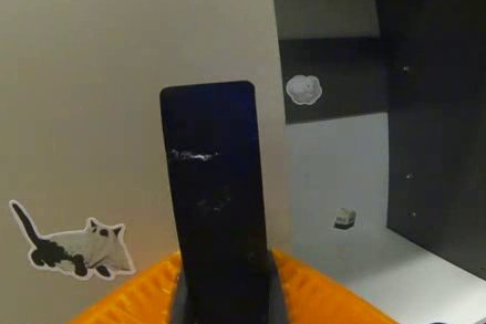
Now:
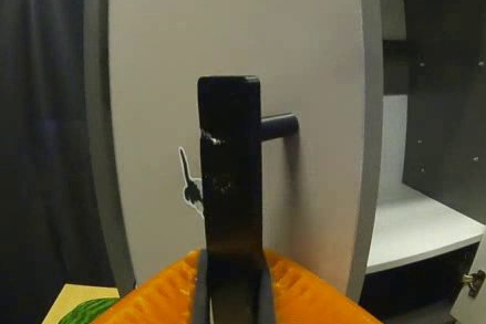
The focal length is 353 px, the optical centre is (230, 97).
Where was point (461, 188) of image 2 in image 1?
[475, 241]
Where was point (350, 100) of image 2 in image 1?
moved
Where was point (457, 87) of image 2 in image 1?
[463, 97]
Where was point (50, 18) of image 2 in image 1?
out of view
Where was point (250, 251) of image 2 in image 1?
on the gripper
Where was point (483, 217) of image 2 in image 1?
out of view
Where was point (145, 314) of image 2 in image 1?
on the gripper
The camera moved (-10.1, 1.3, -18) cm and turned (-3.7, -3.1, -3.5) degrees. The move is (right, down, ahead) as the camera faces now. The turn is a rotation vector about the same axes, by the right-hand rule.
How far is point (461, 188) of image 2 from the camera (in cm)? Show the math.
In image 1: (475, 241)
Lens distortion: too large to triangulate
Depth ≈ 46.5 cm
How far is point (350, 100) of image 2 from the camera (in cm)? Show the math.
In image 1: it moved, so can't triangulate
Depth ≈ 11.2 cm
